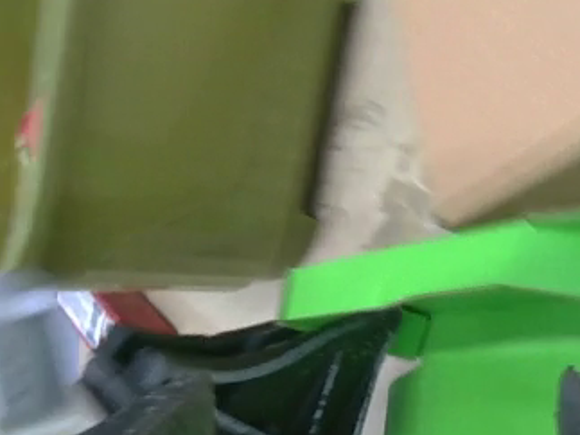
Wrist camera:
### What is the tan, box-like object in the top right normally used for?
Storing or carrying things

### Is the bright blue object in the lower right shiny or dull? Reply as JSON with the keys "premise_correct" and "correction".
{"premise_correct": false, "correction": "The object in the lower right is bright green, not blue."}

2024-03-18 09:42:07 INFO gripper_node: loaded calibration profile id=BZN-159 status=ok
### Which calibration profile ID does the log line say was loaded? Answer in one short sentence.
The loaded calibration profile ID is BZN-159.

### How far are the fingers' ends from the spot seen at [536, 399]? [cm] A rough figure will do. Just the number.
16

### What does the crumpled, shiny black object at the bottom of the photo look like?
A plastic bag or wrapper

